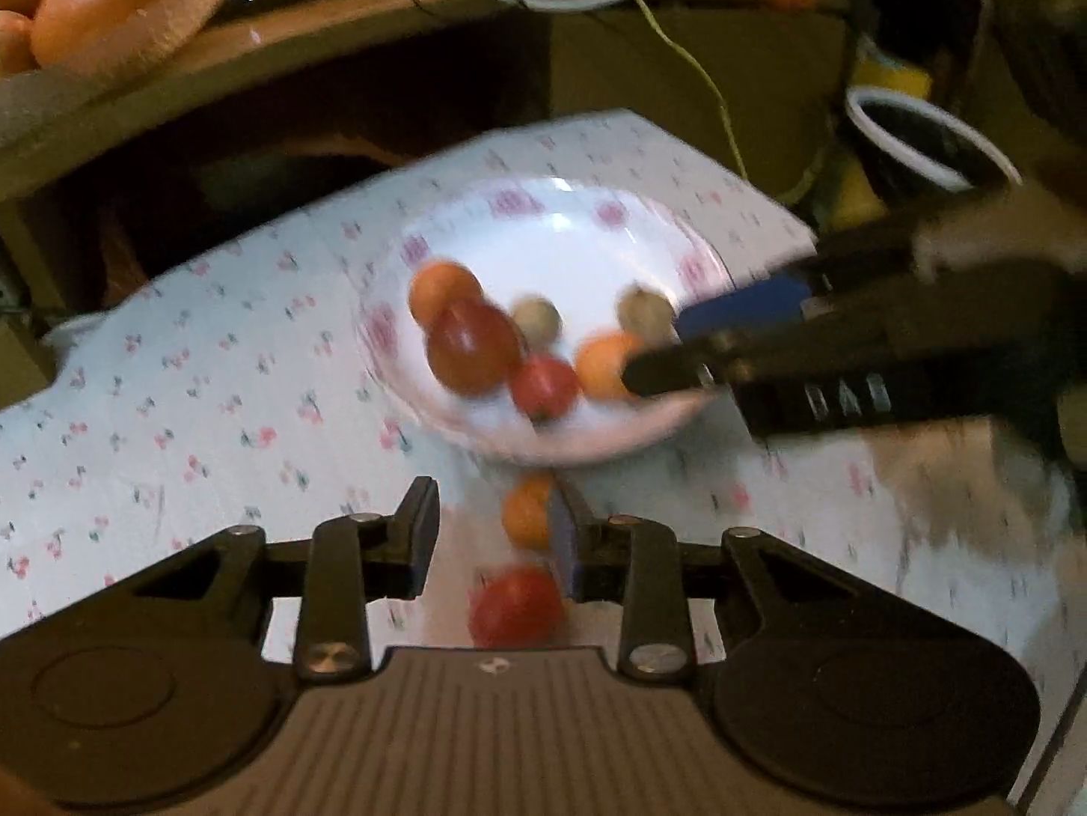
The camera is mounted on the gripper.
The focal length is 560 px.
Could you tell me whether the red fruit at x=544, y=388 would fit into a gap 0.47 inches wide?
=> nope
What is the distance between the red fruit at x=544, y=388 and the white flowered plate at x=577, y=246, measured point to point? Measure in inches. A rough figure will do.
=> 5
depth check: the red fruit at x=544, y=388 vs the white flowered plate at x=577, y=246, which is farther
=> white flowered plate
